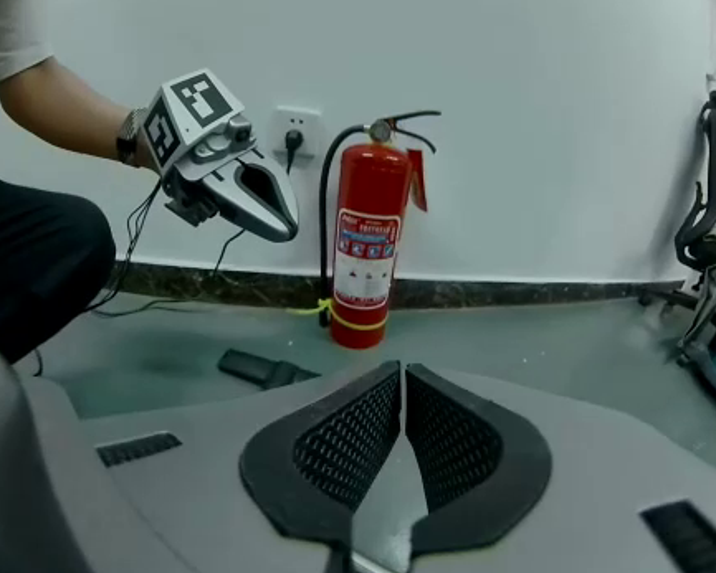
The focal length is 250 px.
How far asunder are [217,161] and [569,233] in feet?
3.006

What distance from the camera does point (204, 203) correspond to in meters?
0.242

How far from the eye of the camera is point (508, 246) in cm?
62.0

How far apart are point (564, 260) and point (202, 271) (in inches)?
42.50

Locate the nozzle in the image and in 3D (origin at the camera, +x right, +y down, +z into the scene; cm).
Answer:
[267, 370], at (-17.0, 15.8, 46.6)

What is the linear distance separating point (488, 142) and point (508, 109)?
9.6 centimetres

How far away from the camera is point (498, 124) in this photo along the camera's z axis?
0.430 m

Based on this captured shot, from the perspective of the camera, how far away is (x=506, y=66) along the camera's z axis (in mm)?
352

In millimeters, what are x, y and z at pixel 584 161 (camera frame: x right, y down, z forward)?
(655, -348, 481)

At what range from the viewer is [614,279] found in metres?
0.780

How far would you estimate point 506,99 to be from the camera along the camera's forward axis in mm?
397

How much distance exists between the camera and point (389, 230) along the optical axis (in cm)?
42.5

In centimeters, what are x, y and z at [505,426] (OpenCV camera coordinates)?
(4.1, 4.3, 6.3)

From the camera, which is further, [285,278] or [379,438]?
[285,278]

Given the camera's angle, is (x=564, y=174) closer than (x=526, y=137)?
No

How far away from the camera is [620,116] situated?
392 millimetres

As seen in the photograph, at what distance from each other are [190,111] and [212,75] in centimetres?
6.4

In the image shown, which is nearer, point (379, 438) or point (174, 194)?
point (379, 438)
